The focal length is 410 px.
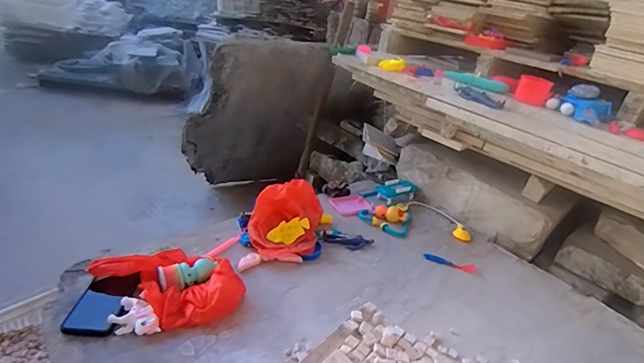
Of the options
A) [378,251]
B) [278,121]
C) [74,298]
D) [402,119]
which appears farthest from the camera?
[278,121]

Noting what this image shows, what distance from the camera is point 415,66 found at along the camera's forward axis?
109.8cm

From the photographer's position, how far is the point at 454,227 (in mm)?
1185

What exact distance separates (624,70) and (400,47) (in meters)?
0.59

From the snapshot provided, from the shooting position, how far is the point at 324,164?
1.71 m

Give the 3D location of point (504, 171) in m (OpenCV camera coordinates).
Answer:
(0.538, -0.029, 1.208)

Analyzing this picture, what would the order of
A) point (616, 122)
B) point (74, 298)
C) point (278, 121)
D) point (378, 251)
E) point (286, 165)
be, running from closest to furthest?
point (74, 298) → point (616, 122) → point (378, 251) → point (278, 121) → point (286, 165)

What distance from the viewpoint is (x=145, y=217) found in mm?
1902

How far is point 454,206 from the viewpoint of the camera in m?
1.23

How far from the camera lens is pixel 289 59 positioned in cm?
141.1

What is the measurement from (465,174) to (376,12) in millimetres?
1673

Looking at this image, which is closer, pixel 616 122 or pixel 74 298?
pixel 74 298

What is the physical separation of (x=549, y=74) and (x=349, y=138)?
906 mm

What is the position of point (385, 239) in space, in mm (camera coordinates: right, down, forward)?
(169, 153, 1085)

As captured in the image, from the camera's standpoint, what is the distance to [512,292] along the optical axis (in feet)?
3.02

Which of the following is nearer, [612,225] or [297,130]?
[612,225]

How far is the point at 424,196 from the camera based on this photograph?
1324 millimetres

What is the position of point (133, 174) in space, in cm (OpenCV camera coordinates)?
(-93.0, -3.3, 201.9)

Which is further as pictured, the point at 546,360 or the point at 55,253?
the point at 55,253

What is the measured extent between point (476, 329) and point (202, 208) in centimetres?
148.5

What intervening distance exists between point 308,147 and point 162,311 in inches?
41.37

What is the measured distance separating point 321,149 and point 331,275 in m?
0.92

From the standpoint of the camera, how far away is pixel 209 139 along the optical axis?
1681 mm
